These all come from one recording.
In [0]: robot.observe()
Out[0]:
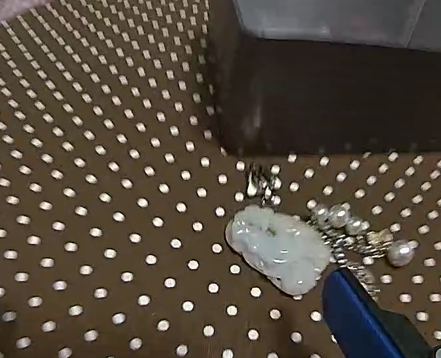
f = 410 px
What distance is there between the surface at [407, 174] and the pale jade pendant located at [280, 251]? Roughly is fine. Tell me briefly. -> Somewhere around 9 centimetres.
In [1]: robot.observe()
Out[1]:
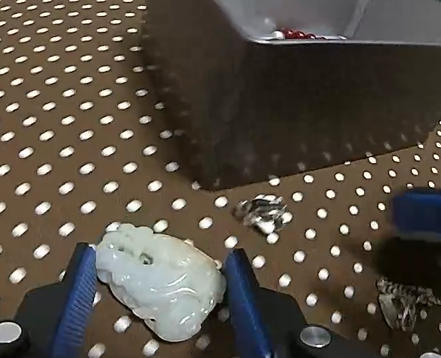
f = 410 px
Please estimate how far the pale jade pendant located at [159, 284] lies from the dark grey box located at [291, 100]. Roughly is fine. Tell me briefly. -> It comes to 7 centimetres.
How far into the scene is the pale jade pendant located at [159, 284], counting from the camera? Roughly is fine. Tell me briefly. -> Somewhere near 12 centimetres.
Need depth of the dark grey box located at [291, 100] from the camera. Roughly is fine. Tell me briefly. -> The dark grey box located at [291, 100] sits about 13 centimetres away.
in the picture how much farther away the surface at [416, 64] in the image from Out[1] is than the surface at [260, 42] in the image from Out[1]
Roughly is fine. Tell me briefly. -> It's 4 centimetres farther away.
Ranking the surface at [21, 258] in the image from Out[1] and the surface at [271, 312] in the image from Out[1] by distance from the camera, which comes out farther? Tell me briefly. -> The farther one is the surface at [21, 258] in the image from Out[1].
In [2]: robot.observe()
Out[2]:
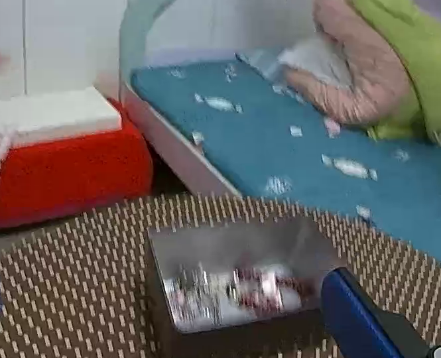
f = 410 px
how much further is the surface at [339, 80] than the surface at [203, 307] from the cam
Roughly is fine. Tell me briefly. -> 108 centimetres behind.
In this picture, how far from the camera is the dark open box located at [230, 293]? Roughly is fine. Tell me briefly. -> About 35 centimetres.
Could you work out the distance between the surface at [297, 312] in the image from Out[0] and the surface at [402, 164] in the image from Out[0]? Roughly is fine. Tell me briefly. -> Around 10 centimetres, point to point.
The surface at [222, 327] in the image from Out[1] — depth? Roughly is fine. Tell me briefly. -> Maybe 12 centimetres.
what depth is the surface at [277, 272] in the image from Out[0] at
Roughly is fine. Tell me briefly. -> I'd say 15 centimetres.
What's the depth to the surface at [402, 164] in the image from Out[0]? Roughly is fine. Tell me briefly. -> 20 centimetres or so.
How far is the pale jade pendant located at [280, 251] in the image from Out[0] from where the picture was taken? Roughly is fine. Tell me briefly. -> It's 16 centimetres away.
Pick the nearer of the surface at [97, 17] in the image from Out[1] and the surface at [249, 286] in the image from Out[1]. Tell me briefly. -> The surface at [249, 286] in the image from Out[1] is closest.
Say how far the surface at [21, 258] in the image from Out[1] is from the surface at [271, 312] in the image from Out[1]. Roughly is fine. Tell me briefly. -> I'd say 8 centimetres.
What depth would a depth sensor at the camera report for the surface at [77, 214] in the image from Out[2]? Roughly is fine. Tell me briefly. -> Roughly 138 centimetres.
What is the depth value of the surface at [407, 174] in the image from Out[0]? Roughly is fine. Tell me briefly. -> That's 20 centimetres.
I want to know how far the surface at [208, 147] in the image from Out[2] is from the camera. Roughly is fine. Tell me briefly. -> The depth is 115 centimetres.
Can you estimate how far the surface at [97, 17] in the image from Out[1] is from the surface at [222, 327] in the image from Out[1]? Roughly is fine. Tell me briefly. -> They're about 18 centimetres apart.
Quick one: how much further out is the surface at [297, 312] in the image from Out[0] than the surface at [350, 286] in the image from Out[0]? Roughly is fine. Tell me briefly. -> About 5 centimetres further away.
